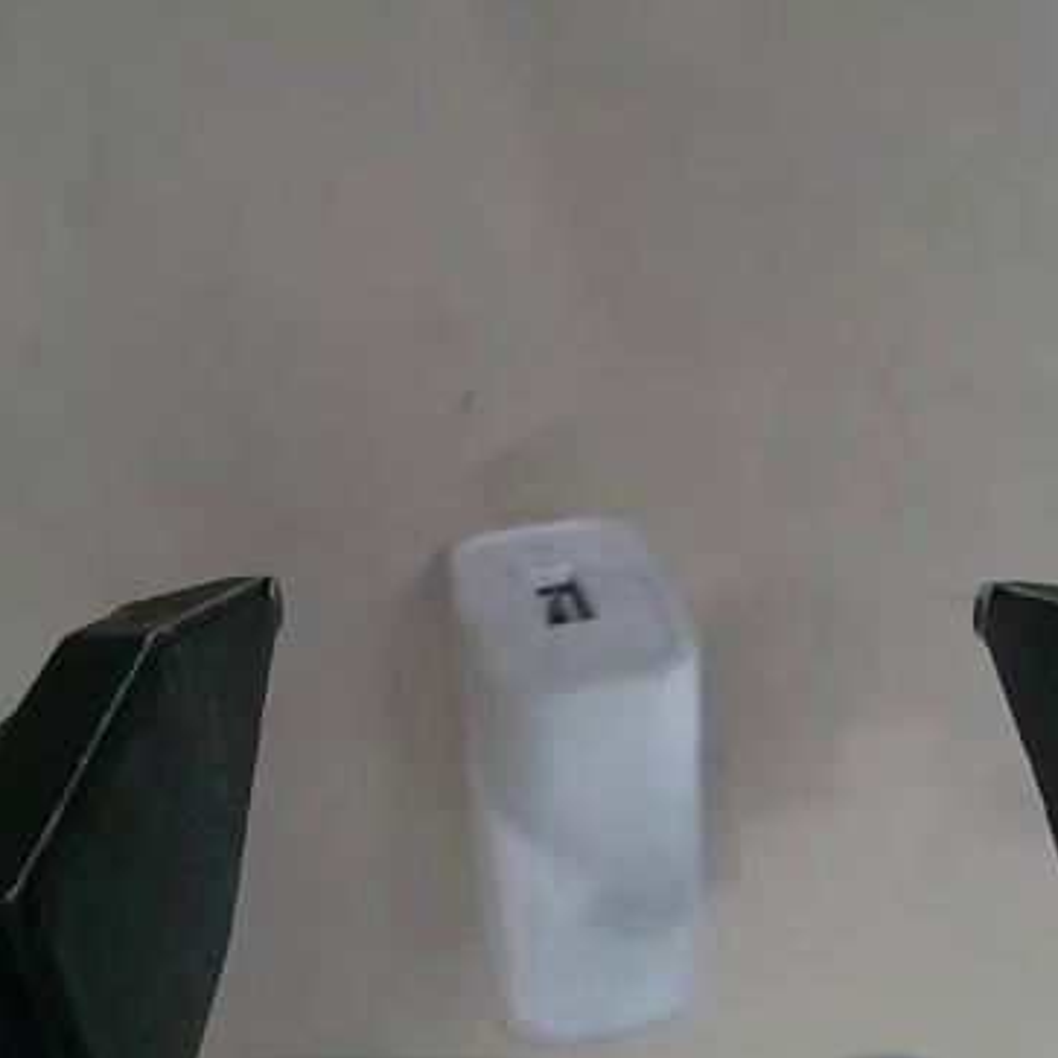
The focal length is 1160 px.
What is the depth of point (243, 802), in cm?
9.5
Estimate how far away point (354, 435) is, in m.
0.131
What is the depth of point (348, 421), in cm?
13.0
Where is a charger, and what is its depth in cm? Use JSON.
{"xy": [581, 773], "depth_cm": 11.5}
